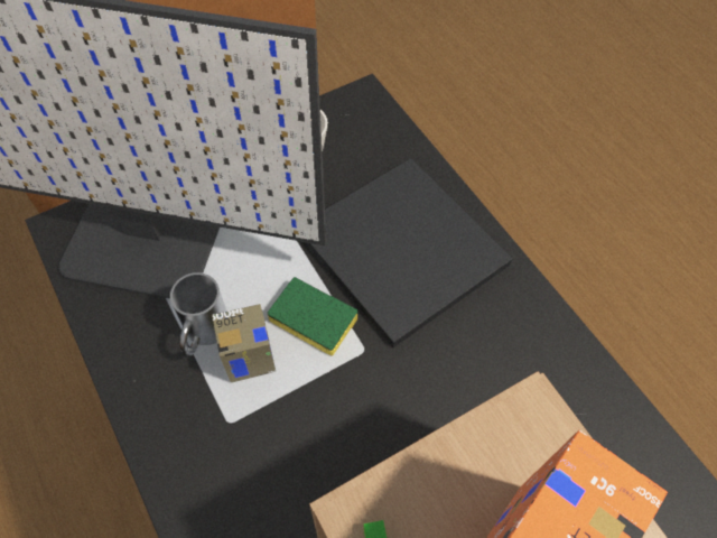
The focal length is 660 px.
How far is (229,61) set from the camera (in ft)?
2.190

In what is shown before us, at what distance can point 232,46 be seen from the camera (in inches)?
25.59

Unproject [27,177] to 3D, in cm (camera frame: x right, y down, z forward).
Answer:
(-46.9, -12.9, 93.8)

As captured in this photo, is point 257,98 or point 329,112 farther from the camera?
point 329,112

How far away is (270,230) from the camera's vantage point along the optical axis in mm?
929

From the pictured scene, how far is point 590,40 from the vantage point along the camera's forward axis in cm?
261.5

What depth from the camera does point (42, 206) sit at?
1.400m

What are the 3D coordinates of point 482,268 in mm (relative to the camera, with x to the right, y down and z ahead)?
(189, -1, 1013)

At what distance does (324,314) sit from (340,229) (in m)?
0.154

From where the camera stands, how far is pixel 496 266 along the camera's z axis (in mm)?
1015

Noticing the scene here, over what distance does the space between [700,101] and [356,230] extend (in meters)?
1.982

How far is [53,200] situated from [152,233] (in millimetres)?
508

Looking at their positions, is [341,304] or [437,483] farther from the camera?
[341,304]

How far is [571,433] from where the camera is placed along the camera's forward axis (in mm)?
617

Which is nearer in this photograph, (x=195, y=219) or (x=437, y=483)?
(x=437, y=483)

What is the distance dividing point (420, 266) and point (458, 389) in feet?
0.642

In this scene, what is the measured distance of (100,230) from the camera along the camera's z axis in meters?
1.050
